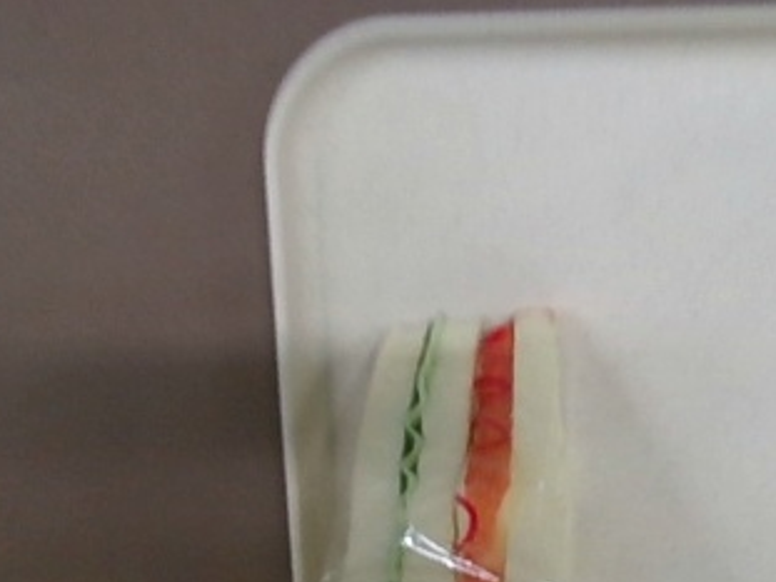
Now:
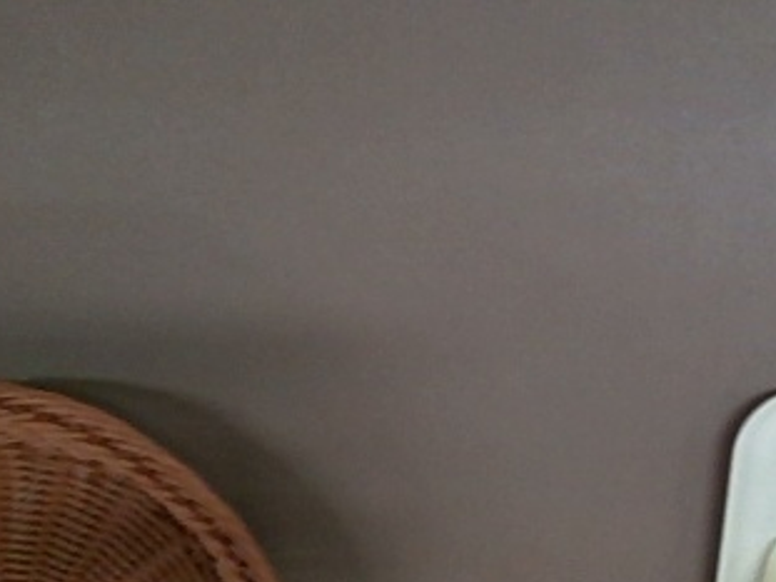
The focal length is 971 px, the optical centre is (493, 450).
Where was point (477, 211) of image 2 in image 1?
out of view
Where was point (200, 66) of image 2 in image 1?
out of view
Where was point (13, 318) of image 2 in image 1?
out of view
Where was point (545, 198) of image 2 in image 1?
out of view
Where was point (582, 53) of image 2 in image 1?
out of view
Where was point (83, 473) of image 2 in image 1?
out of view
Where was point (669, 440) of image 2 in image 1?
[174, 156]
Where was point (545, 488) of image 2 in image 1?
out of view
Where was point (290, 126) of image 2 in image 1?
out of view
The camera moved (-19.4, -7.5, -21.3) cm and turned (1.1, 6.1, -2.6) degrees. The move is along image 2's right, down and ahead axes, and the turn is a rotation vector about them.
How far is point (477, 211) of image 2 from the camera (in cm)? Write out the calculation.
Same point in image 1: out of view, so can't triangulate
Estimated depth ≈ 43.8 cm
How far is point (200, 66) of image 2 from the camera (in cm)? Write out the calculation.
Same point in image 1: out of view, so can't triangulate
Estimated depth ≈ 42.3 cm
